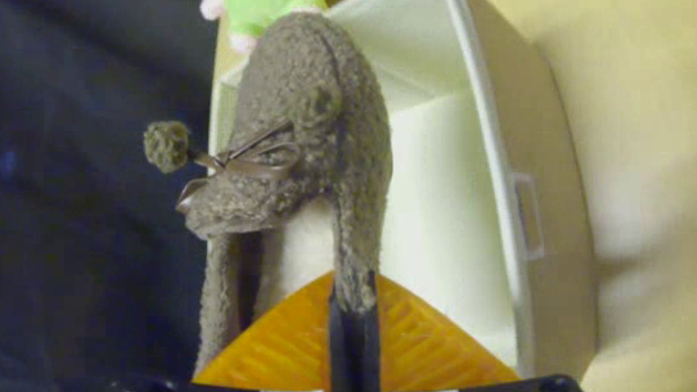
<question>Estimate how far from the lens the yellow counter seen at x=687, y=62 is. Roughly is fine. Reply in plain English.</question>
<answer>That's 222mm.</answer>
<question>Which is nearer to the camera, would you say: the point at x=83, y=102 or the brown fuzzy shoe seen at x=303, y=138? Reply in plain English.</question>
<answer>The brown fuzzy shoe seen at x=303, y=138 is nearer the lens.</answer>
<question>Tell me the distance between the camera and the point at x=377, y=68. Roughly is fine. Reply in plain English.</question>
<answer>Approximately 294mm.</answer>
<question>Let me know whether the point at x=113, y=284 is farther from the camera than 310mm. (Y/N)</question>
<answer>Y</answer>
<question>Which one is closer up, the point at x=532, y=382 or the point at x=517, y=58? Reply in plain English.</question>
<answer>The point at x=532, y=382 is in front.</answer>
